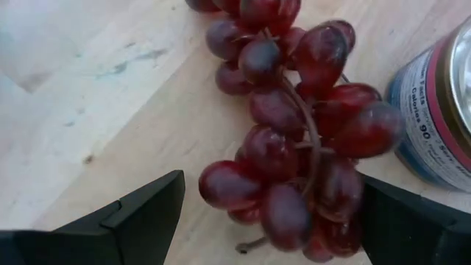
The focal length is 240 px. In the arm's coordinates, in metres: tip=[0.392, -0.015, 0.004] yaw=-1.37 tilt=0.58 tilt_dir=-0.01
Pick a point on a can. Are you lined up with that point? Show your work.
Can: pixel (438, 110)
Going straight down, the gripper lands at: (259, 176)
Offset right in the image ~ 0.071 m
Offset up in the image ~ 0.026 m
Image right, in the arm's axes = (cos(yaw), sin(yaw)) = (cos(-1.37), sin(-1.37)) = (0.199, -0.980)
Image up, in the arm's axes = (-sin(yaw), cos(yaw)) = (0.980, 0.199)
Move = offset right * image right + offset up * image up = 0.071 * (0.199, -0.980) + 0.026 * (0.980, 0.199) = (0.040, -0.064) m
New position = tip + move = (0.392, -0.015) + (0.040, -0.064) = (0.432, -0.079) m
Length of the move = sqrt(0.040**2 + (-0.064)**2) = 0.075 m
Lined up (within 0.02 m)? 0.075 >= 0.02, so no
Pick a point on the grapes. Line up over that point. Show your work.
Grapes: pixel (295, 162)
Going straight down, the gripper lands at: (259, 176)
Offset right in the image ~ 0.008 m
Offset up in the image ~ 0.004 m
Image right, in the arm's axes = (cos(yaw), sin(yaw)) = (cos(-1.37), sin(-1.37)) = (0.199, -0.980)
Image up, in the arm's axes = (-sin(yaw), cos(yaw)) = (0.980, 0.199)
Move = offset right * image right + offset up * image up = 0.008 * (0.199, -0.980) + 0.004 * (0.980, 0.199) = (0.006, -0.007) m
New position = tip + move = (0.392, -0.015) + (0.006, -0.007) = (0.398, -0.022) m
Length of the move = sqrt(0.006**2 + (-0.007)**2) = 0.009 m
Lined up already (within 0.02 m)? 0.009 < 0.02, so yes
